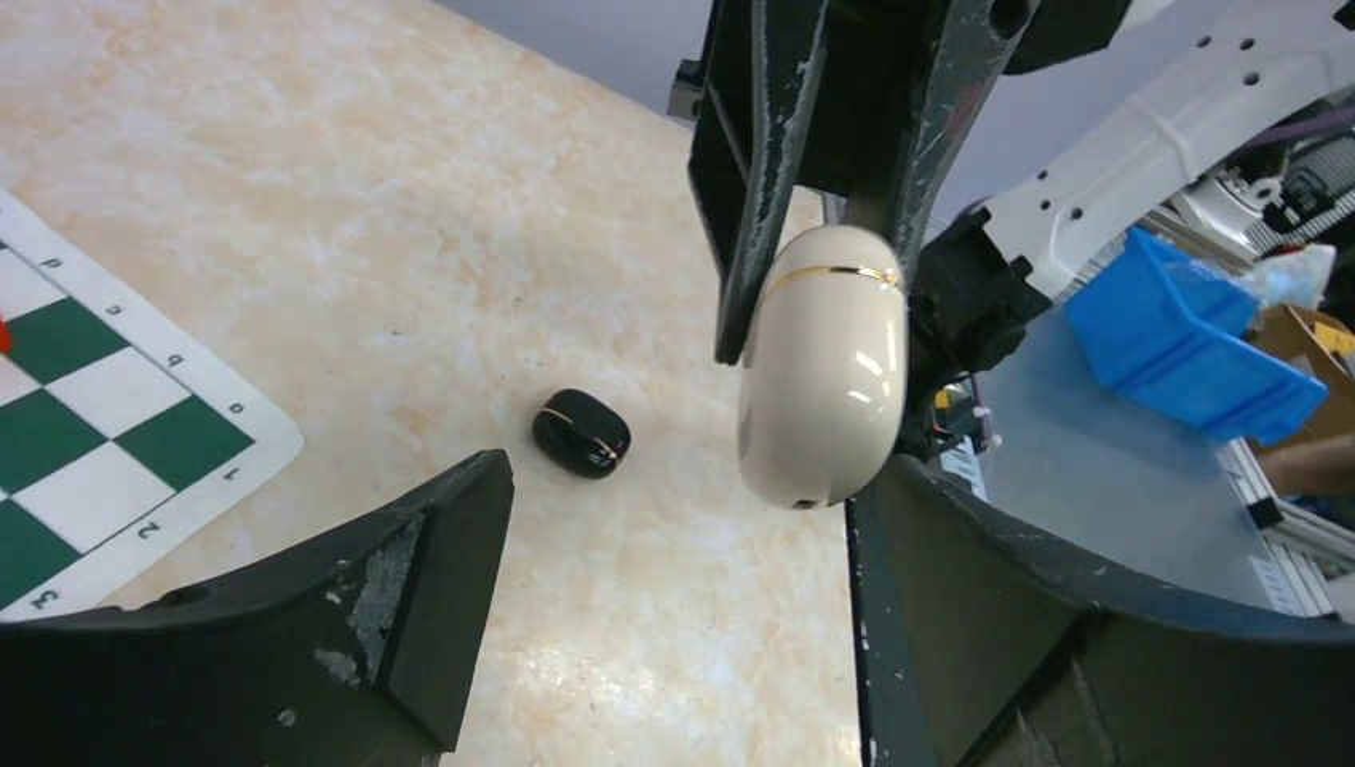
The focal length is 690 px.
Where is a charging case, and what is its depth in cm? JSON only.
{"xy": [825, 352], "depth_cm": 9.8}
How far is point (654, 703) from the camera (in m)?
0.331
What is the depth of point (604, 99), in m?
0.646
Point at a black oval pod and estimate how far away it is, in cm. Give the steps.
Position in the image: (580, 432)
Opposite edges: (542, 408), (620, 460)
Size in pixels = √((620 - 542)² + (460 - 408)²) = 94 px
True size ≈ 5.2 cm
Depth = focal length · true size / size in pixels = 690 · 5.2 / 94 = 38.2 cm
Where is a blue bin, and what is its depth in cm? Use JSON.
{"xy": [1159, 312], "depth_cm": 69.2}
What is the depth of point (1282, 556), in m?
0.694
